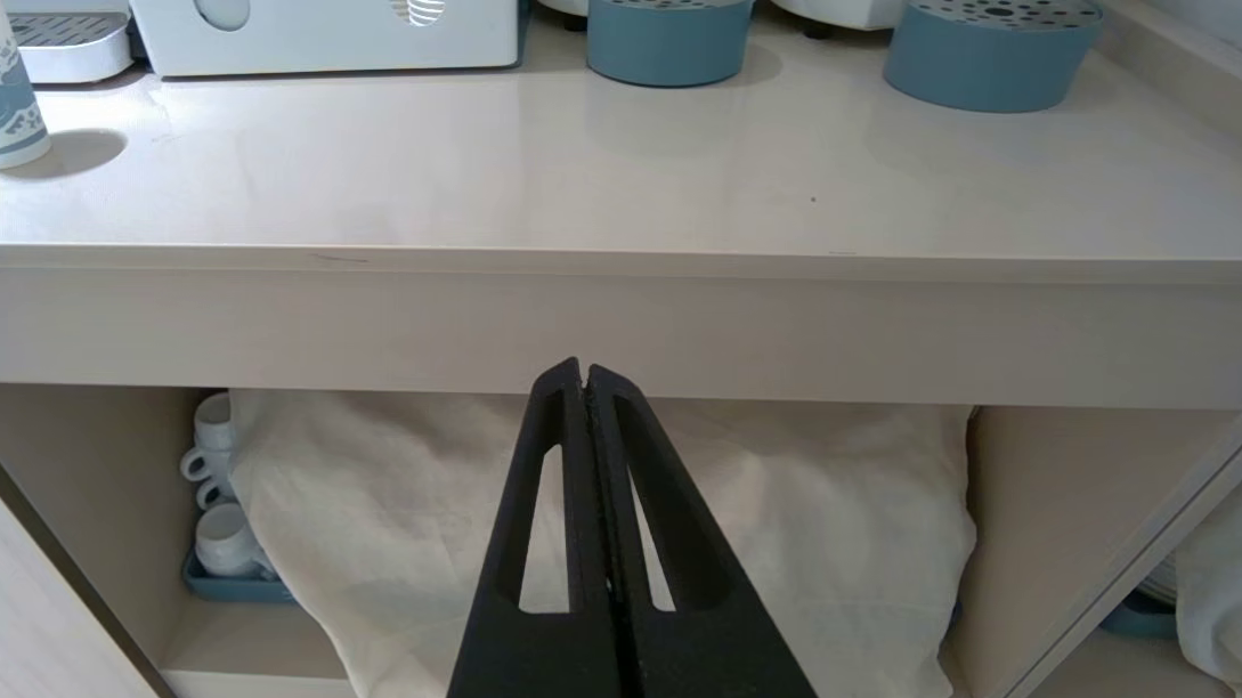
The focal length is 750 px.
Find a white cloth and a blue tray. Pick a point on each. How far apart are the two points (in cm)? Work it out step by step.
White cloth: pixel (368, 469), depth: about 70.7 cm
Blue tray: pixel (217, 589), depth: about 78.2 cm
Difference in the image plane: about 22.2 cm
Depth difference = 78.2 - 70.7 = 7.5 cm
Total distance = sqrt(difference in the image plane^2 + depth difference^2) = sqrt(22.2^2 + 7.5^2) = 23.4 cm
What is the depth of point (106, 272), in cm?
40.6
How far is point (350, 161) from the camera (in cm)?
45.6
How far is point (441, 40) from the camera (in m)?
0.547
